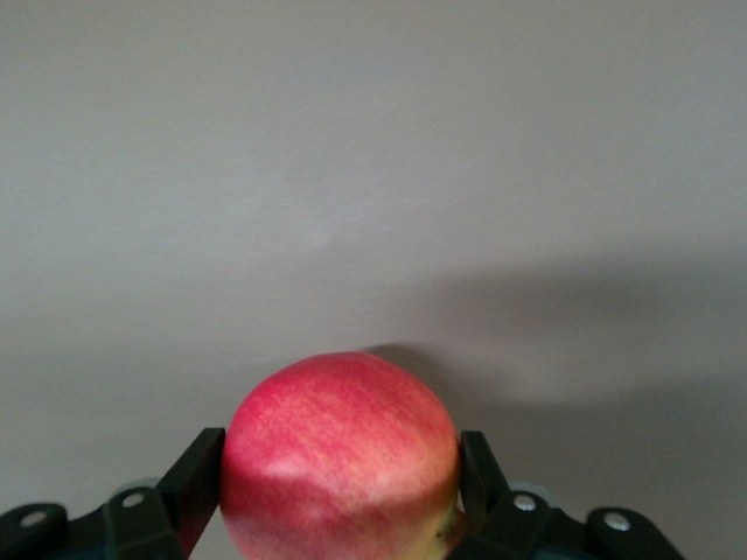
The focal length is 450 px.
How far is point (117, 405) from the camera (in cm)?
22.9
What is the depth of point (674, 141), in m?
0.172
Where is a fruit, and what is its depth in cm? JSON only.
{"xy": [341, 466], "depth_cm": 12.3}
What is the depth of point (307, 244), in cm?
20.4
